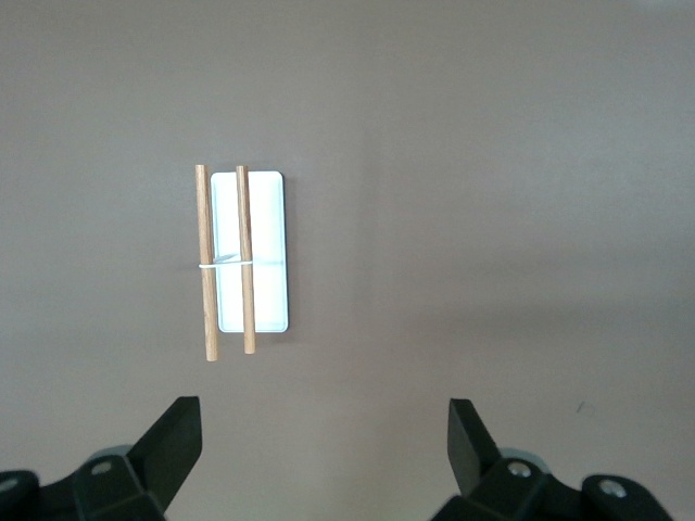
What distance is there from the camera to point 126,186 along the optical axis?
632 millimetres

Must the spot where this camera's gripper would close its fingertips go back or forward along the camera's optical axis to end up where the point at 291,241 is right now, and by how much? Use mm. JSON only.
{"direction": "forward", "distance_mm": 466}

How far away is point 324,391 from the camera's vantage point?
0.655 m

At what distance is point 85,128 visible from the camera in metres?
0.625

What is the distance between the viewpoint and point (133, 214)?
637 millimetres

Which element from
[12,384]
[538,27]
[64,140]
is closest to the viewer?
[538,27]

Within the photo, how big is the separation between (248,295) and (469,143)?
1.233ft

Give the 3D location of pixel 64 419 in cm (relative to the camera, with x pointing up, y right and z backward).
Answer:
(-25.1, -46.6, -67.9)

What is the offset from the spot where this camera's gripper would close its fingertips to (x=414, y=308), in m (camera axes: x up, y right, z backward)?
(-0.003, 0.106, -0.470)

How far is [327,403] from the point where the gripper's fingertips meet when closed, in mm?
517

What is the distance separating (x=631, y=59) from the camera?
58.2 cm

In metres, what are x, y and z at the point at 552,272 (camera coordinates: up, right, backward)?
(-0.012, 0.297, -0.619)

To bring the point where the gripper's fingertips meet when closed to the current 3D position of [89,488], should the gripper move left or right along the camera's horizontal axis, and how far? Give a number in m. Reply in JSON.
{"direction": "left", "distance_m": 0.052}

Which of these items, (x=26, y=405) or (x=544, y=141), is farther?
(x=26, y=405)

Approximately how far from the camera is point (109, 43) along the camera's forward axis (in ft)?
2.000

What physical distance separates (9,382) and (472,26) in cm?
89.8

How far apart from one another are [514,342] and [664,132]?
14.36 inches

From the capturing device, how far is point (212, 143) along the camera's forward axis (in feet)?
2.033

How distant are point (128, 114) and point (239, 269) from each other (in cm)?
28.2

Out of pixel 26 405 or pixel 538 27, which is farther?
pixel 26 405

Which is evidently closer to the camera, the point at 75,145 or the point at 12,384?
the point at 75,145

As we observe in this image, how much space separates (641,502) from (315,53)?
24.77 inches

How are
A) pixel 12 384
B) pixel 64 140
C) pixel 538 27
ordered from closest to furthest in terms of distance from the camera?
pixel 538 27 < pixel 64 140 < pixel 12 384

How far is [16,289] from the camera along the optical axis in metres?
0.657

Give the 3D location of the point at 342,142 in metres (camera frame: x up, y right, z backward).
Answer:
(0.178, -0.012, -0.611)

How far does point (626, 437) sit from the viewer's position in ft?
2.108

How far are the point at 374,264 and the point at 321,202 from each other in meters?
0.120
